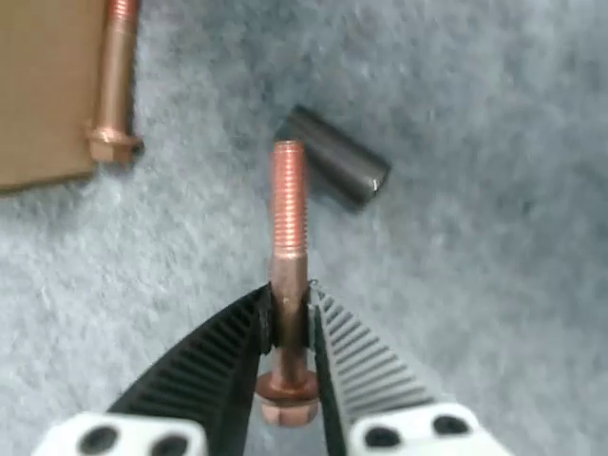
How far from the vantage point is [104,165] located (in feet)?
0.581

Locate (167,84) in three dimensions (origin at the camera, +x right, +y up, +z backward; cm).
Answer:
(-5.0, 5.3, -15.8)

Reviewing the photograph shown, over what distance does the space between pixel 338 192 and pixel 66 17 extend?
3.96 inches

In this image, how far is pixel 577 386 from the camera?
132 millimetres

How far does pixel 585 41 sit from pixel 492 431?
0.123 metres

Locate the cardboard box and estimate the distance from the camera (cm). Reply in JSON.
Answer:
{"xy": [43, 95], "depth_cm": 13.4}

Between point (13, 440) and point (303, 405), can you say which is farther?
point (13, 440)

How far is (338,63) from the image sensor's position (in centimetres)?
13.4

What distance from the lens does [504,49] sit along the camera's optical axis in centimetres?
11.8

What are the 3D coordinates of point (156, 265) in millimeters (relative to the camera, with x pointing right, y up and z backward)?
(-62, -16, -180)

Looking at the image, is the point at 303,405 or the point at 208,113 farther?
the point at 208,113

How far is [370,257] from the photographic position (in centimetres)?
14.6

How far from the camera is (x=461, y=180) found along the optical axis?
0.426 feet

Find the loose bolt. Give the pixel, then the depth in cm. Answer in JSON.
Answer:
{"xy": [115, 77], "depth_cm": 15.6}

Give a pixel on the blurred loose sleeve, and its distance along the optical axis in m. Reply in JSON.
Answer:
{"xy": [337, 166], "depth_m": 0.129}

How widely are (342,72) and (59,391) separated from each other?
21.5cm

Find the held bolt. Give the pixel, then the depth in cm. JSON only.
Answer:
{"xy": [287, 210], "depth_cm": 12.4}

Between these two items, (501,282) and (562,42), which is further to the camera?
(501,282)

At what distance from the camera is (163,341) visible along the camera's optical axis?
0.190 m

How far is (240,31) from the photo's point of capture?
143 millimetres

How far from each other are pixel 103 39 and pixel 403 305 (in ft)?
0.452
